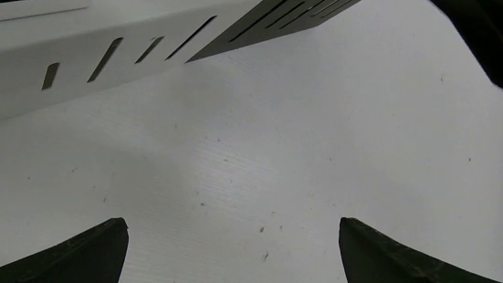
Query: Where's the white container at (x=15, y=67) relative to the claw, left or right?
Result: Left, judging by the image.
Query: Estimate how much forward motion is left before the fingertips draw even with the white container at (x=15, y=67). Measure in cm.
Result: 6 cm or so.
